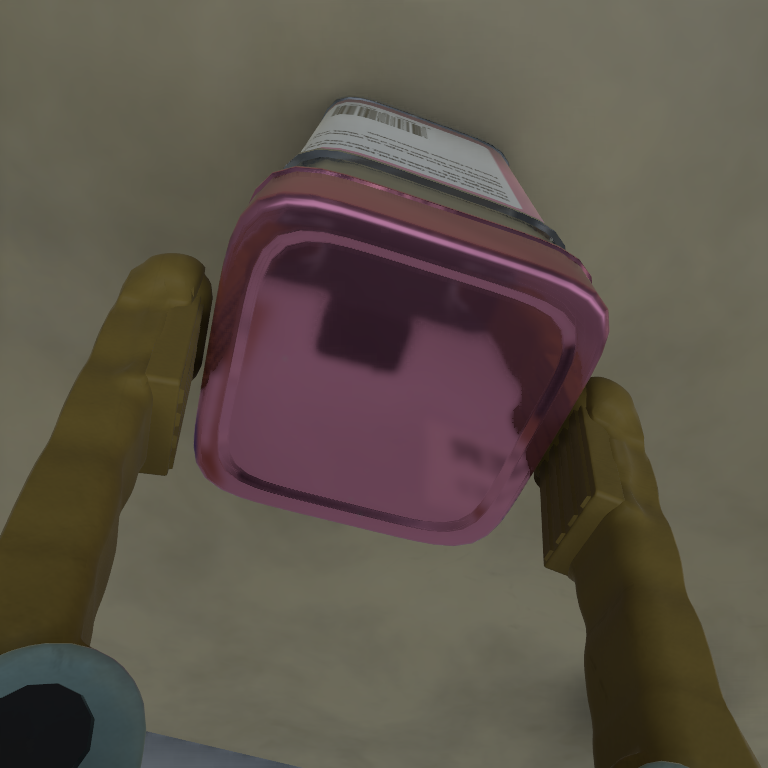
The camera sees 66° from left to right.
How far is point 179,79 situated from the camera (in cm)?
21.2

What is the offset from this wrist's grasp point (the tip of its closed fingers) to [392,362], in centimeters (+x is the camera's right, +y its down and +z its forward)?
(0.1, -0.2, -1.6)

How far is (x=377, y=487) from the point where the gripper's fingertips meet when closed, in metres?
0.027

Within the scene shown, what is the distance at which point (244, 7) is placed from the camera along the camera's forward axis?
0.199 metres

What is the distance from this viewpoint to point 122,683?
0.179 ft

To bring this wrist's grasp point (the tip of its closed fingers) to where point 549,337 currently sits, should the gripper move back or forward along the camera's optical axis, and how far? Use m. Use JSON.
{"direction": "back", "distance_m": 0.020}

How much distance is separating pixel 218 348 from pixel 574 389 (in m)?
0.073

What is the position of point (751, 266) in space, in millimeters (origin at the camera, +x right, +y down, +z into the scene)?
(152, -49, 244)

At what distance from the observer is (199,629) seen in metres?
0.391

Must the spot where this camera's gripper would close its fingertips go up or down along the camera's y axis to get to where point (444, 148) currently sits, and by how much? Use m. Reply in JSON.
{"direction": "up", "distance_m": 0.071}

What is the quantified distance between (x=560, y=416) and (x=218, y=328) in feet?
0.238

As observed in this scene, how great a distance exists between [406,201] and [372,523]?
0.249ft

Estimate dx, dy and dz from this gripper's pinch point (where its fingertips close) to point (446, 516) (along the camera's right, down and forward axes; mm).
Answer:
(15, 34, 8)

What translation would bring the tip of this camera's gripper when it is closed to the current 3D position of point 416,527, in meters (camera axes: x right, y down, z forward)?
(0.008, 0.037, 0.009)

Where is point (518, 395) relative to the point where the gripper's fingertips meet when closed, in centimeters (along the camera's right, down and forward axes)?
(2.8, 0.5, -1.2)

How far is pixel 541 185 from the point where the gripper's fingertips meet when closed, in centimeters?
13.4

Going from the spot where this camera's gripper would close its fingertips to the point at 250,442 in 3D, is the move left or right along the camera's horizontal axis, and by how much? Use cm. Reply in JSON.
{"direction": "left", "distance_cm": 3.0}

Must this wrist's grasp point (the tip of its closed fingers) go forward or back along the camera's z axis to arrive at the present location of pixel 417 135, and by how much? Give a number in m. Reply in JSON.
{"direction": "forward", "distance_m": 0.050}

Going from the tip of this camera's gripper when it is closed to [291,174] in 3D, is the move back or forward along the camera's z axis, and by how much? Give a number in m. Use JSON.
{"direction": "back", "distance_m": 0.023}

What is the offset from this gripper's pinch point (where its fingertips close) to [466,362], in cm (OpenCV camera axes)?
(1.6, -0.2, -1.6)
